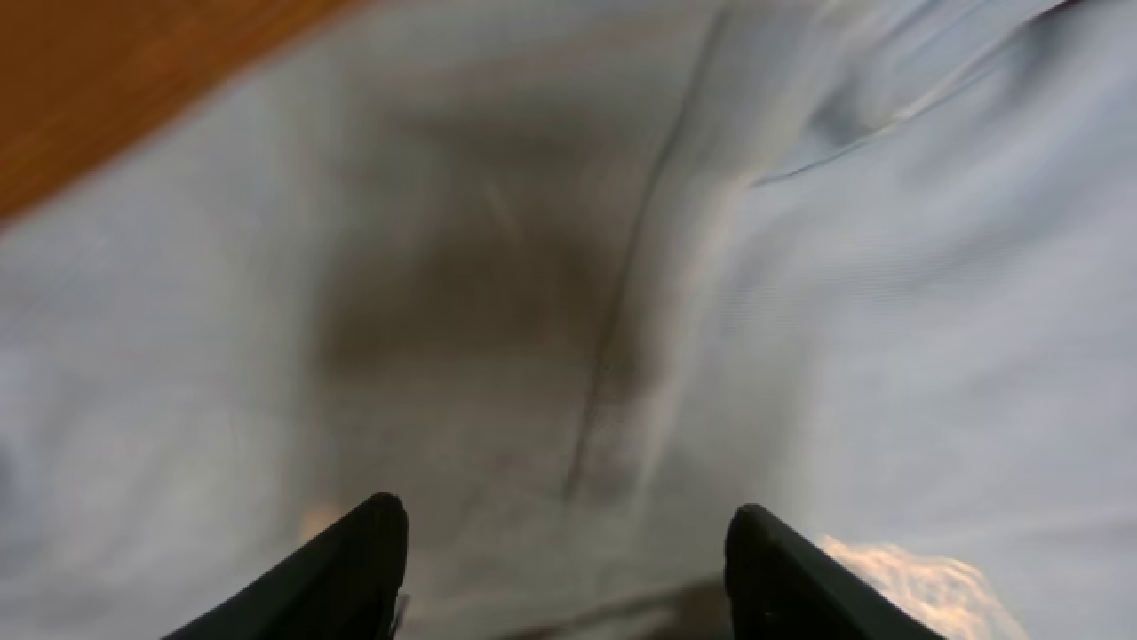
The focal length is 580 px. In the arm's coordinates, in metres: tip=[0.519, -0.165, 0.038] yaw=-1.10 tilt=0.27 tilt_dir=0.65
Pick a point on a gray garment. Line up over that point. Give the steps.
Gray garment: pixel (310, 319)
Going straight down, the gripper lands at: (576, 435)
Error right in the image ≈ -0.061 m
Error up in the image ≈ 0.026 m
Image right, in the arm's axes = (cos(yaw), sin(yaw)) = (cos(-1.10), sin(-1.10)) = (0.454, -0.891)
Image up, in the arm's axes = (-sin(yaw), cos(yaw)) = (0.891, 0.454)
Move = error right · image right + error up · image up = -0.061 · (0.454, -0.891) + 0.026 · (0.891, 0.454) = (-0.005, 0.066) m
Goal = tip + move = (0.519, -0.165) + (-0.005, 0.066) = (0.514, -0.099) m
Distance to move = √((-0.005)² + 0.066²) = 0.066 m
Lined up to begin with (within 0.02 m)? 0.066 ≥ 0.02, so no
